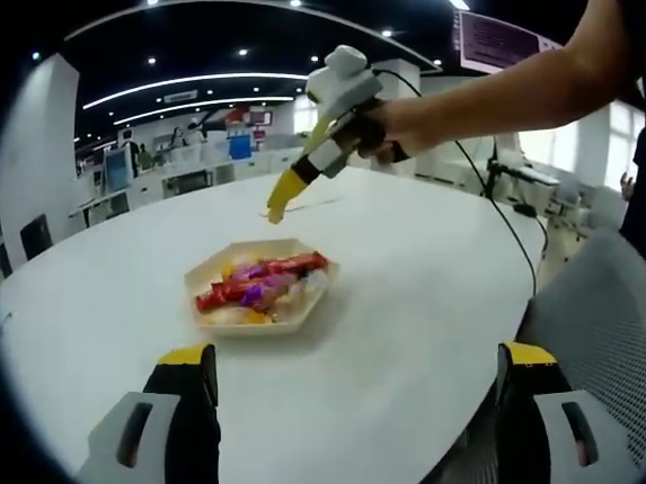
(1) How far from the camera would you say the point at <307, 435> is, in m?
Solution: 0.144 m
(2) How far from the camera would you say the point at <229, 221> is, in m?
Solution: 0.596 m
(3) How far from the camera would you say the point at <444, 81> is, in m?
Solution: 3.791 m
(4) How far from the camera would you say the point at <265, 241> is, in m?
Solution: 0.392 m
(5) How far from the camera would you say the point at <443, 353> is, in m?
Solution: 0.207 m
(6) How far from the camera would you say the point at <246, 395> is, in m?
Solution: 0.178 m
